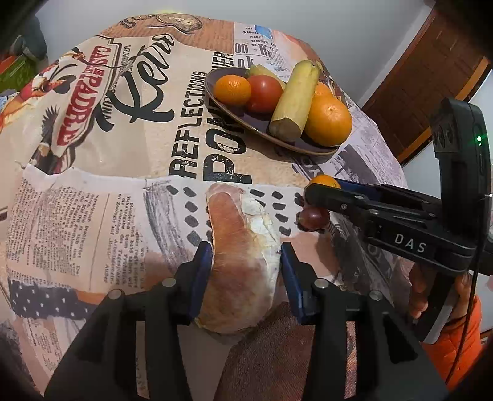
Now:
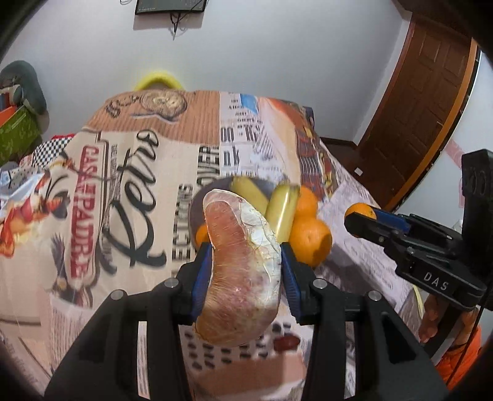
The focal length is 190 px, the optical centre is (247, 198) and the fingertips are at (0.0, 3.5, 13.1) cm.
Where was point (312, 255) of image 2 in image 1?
[334, 128]
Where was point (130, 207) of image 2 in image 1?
[140, 79]
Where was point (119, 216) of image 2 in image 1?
[127, 85]
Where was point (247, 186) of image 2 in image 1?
[262, 70]
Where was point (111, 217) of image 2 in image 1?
[119, 83]
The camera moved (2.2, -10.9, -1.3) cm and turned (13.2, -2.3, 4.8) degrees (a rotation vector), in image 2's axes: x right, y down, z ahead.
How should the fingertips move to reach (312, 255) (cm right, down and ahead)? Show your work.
Same point in image 1: (334, 128)
Lens distortion: too large to triangulate
Depth by eye ≈ 20.5 cm
Right of the camera ≈ 7.6 cm
Down from the camera ≈ 6.6 cm
From the fingertips = (right, down, depth) − fingertips = (7.6, 6.6, 20.5) − (0.0, 3.5, 13.1) = (7.6, 3.1, 7.4) cm
Between the fingers? no
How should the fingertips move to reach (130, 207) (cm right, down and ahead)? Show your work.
Same point in image 1: (140, 79)
Lens distortion: too large to triangulate
Depth by eye ≈ 23.0 cm
Right of the camera ≈ -16.4 cm
Down from the camera ≈ 1.3 cm
From the fingertips = (right, down, depth) − fingertips = (-16.4, 1.3, 23.0) − (0.0, 3.5, 13.1) = (-16.4, -2.2, 9.9) cm
Between the fingers? no
